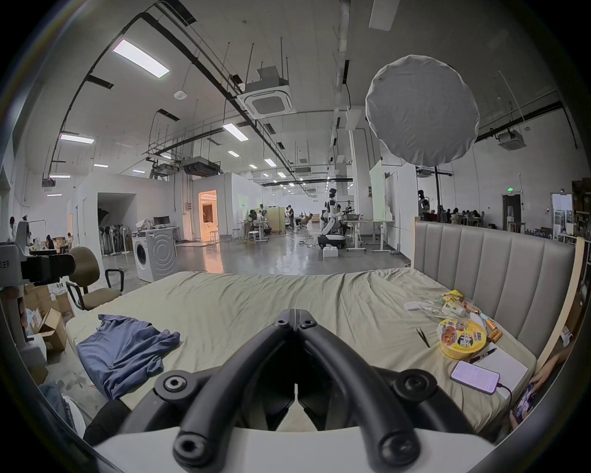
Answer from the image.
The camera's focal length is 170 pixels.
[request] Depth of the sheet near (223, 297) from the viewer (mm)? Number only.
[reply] 869
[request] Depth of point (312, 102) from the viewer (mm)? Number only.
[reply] 5246
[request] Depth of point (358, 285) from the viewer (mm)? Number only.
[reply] 964
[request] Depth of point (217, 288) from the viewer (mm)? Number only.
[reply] 996
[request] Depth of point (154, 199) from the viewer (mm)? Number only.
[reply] 5964
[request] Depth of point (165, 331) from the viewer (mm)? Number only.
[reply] 492
